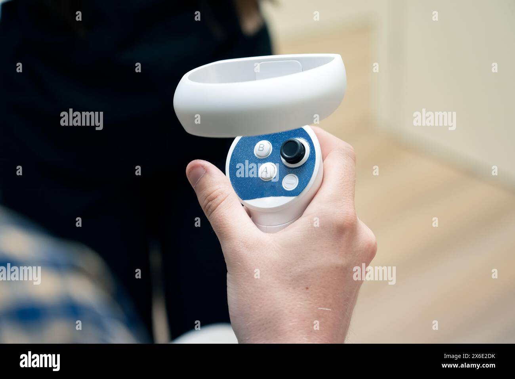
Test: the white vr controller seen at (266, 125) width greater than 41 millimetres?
yes
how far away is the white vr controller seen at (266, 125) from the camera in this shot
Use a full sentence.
The estimated depth of the white vr controller seen at (266, 125) from the camera is 396 millimetres.
